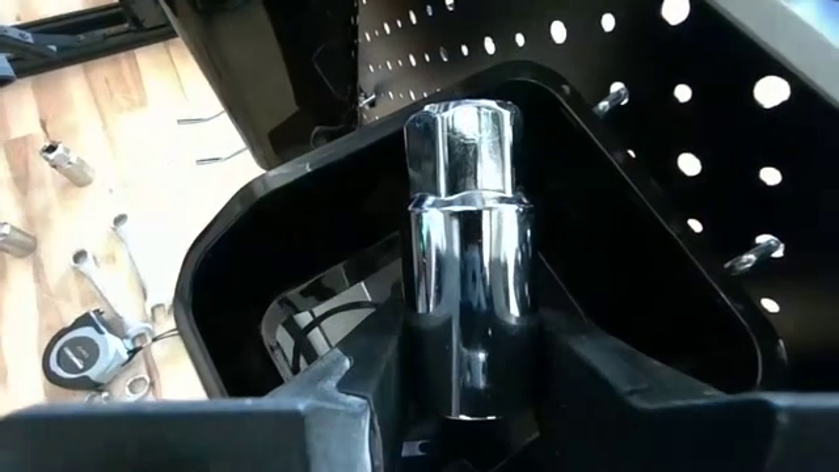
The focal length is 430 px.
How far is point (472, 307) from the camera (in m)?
0.080
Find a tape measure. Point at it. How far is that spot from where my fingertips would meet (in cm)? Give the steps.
Where the fingertips would meet: at (468, 310), depth ≈ 10.9 cm
Tape measure: at (85, 353), depth ≈ 40.3 cm
Forward = object depth − fingertip depth = 40.3 − 10.9 = 29.4 cm
Right of the fingertips ≈ -33.9 cm
Down from the fingertips ≈ 9.2 cm
Straight-line distance = √(forward² + right² + down²) = √(29.4² + (-33.9)² + 9.2²) = 45.8 cm
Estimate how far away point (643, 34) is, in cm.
9.5
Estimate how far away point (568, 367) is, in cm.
7.3
